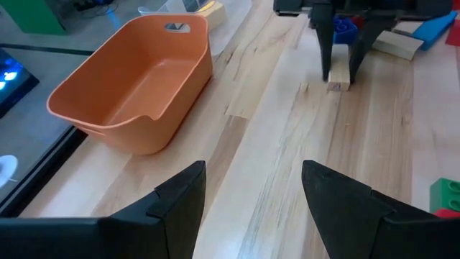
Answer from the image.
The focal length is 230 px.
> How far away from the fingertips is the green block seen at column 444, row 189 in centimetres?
Approximately 18.7 cm
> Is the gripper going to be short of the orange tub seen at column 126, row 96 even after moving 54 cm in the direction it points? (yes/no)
No
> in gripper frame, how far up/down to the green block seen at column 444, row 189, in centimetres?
5.5 cm down
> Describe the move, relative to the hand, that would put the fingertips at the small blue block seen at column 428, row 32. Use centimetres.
24.9 cm to the right, 7.4 cm up and 23.6 cm forward
